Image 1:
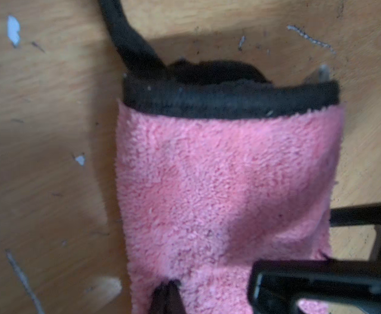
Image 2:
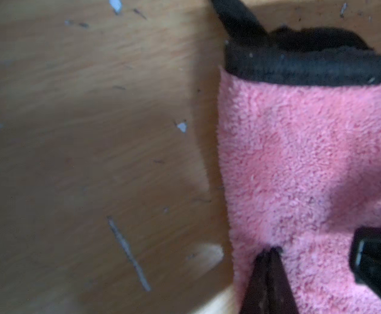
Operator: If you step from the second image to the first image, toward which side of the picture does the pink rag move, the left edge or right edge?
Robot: Left edge
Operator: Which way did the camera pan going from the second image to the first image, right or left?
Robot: Right
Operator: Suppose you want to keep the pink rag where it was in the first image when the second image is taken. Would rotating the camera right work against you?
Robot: No
